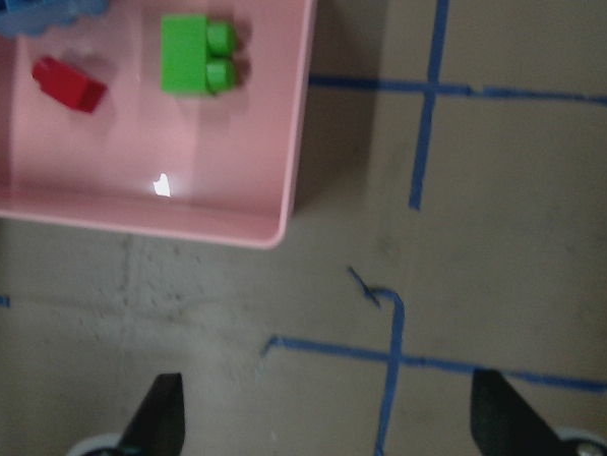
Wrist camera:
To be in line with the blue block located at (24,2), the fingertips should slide 9 inches left.
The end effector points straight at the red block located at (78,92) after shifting 8 inches left and 5 inches up.
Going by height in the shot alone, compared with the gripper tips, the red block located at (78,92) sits higher.
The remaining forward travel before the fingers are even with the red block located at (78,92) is 10 inches.
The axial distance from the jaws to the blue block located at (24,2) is 10 inches.
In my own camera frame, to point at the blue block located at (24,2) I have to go up.
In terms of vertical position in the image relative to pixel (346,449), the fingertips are further up.
